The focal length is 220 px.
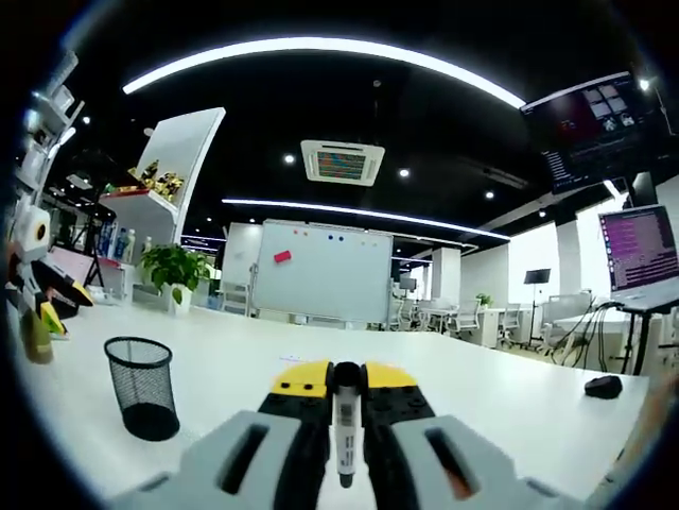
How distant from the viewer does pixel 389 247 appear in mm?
1482

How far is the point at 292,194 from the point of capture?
4451 millimetres

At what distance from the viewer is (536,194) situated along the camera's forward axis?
3214 millimetres

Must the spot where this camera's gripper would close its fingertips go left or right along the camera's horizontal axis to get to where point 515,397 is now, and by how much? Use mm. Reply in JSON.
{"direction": "right", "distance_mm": 293}

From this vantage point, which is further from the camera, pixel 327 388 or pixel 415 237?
pixel 415 237

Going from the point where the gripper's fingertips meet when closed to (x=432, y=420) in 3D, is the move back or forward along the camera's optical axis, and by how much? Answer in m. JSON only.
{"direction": "back", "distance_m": 0.076}

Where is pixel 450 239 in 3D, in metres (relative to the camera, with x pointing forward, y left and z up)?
(5.790, -2.791, 0.436)

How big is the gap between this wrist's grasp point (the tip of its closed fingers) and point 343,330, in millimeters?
970

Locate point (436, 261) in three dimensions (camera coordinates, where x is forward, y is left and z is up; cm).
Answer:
(620.5, -252.6, -19.3)

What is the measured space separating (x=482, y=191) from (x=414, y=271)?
2.973 metres

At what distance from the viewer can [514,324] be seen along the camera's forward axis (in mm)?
3539

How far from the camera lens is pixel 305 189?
426.9 cm

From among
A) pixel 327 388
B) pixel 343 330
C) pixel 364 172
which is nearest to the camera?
pixel 327 388

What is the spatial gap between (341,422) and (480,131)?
3.285 m

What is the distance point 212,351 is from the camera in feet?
1.464

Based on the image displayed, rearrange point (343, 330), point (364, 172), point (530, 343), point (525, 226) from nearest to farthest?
point (343, 330), point (364, 172), point (530, 343), point (525, 226)

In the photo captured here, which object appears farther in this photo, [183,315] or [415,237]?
[415,237]

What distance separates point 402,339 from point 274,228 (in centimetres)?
105.1

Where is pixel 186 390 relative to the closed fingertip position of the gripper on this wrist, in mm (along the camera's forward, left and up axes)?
(102, 267, -156)

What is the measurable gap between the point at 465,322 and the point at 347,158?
3189 millimetres

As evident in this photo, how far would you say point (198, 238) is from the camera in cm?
519.7

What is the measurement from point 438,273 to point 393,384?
6514 mm

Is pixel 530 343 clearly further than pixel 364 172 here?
Yes

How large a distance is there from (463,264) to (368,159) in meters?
5.757

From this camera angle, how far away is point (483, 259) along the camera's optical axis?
19.472ft

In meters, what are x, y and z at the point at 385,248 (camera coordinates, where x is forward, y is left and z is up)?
(1.479, -0.237, 0.048)

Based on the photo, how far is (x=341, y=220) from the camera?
538.3cm
